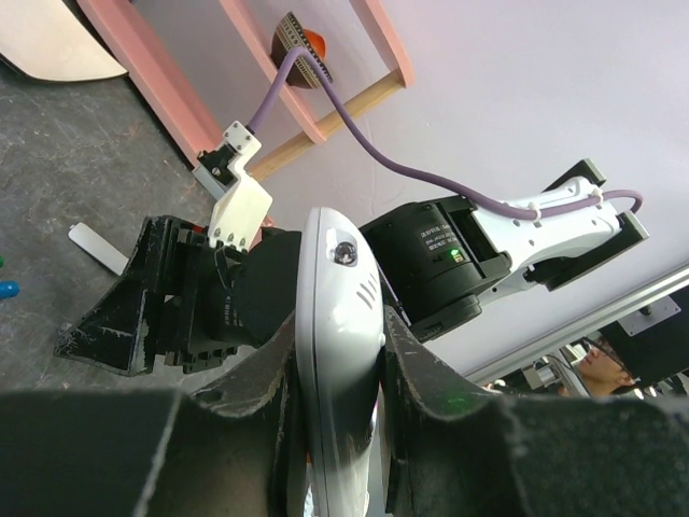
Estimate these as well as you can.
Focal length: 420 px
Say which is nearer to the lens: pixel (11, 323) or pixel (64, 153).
Pixel (11, 323).
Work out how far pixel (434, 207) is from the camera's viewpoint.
Approximately 275 mm.
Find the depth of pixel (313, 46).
Approximately 598 mm.
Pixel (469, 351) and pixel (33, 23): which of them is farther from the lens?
Pixel (469, 351).
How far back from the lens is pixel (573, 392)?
Approximately 1013 mm.
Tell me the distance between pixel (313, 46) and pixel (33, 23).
Approximately 328 mm.
